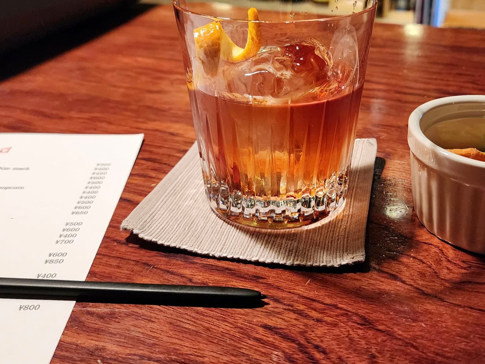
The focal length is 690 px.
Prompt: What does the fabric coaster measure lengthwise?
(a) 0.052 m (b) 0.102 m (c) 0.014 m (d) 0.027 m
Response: b

